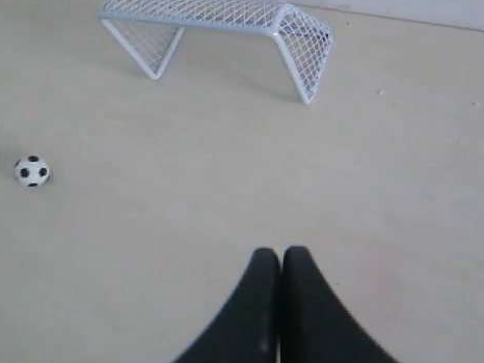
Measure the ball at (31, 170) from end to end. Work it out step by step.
Physical size ≈ 3.4 cm
Edges: (25, 157), (39, 185)
Apparent size = √((39 - 25)² + (185 - 157)²) = 31 px
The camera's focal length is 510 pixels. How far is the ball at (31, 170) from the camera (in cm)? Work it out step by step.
Distance = focal length · physical size / apparent size = 510 · 3.4 / 31 = 55.9 cm
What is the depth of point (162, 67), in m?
0.616
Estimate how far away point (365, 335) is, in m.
0.081
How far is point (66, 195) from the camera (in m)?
0.575
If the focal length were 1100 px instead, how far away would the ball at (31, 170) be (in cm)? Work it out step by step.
Distance = focal length · physical size / apparent size = 1100 · 3.4 / 31 = 120.6 cm
